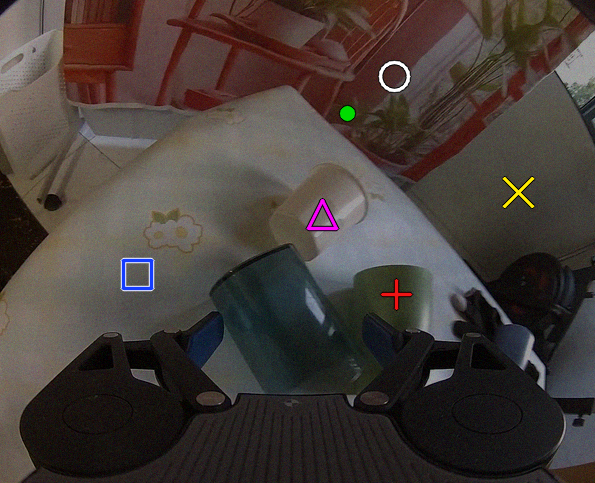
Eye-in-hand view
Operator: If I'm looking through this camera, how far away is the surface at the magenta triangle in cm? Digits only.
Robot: 20
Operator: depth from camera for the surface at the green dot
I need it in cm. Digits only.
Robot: 68
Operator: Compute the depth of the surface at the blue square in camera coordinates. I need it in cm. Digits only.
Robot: 17
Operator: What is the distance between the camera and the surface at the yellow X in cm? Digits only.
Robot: 94
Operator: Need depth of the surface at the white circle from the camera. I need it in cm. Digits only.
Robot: 56
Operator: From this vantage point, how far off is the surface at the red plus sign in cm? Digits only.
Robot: 19
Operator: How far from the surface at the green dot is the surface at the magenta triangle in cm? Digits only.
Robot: 61
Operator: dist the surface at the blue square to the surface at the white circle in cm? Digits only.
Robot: 70
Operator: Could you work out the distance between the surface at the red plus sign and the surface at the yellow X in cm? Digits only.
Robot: 126
